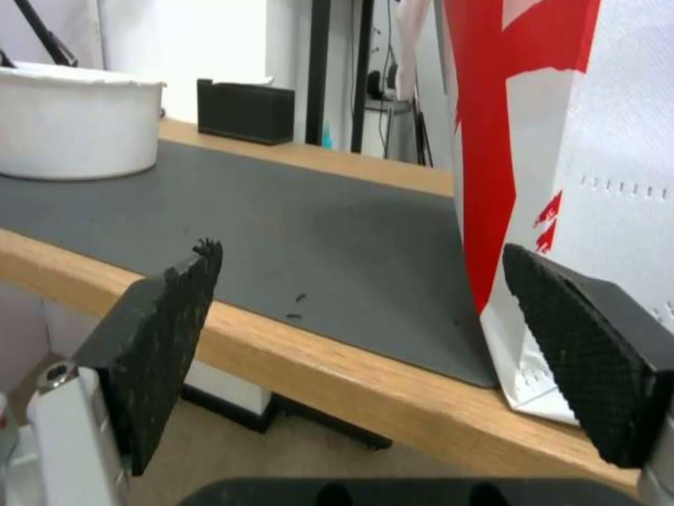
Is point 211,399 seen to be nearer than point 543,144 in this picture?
No

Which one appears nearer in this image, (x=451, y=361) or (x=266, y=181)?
(x=451, y=361)

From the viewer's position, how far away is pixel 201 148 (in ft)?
2.236

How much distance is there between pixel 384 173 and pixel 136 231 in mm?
457

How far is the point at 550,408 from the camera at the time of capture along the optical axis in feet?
0.561

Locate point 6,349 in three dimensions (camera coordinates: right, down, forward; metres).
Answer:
(-1.187, 0.258, 1.223)

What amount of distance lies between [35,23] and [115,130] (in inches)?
27.66

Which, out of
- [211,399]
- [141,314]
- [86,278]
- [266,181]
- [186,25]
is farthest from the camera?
[211,399]

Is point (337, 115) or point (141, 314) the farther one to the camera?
point (337, 115)

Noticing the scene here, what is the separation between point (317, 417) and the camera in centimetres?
127.2

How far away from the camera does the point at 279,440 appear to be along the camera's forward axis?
1.216 m

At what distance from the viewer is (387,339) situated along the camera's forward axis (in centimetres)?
22.3

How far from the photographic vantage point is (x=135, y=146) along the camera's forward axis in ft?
1.530

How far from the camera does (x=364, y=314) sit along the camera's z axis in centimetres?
24.7

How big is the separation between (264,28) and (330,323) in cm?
80.9

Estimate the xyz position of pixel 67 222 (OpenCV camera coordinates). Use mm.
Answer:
(-268, -23, 338)

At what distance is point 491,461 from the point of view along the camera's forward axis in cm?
17.0

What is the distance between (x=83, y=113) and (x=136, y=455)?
1.427 feet

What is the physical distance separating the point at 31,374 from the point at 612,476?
1799mm

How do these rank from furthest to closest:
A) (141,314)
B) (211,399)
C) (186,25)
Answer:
(211,399) → (186,25) → (141,314)

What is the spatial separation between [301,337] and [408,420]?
75 millimetres

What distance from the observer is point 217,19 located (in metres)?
0.899

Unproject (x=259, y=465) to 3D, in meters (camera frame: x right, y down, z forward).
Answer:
(-0.259, 0.534, 1.140)
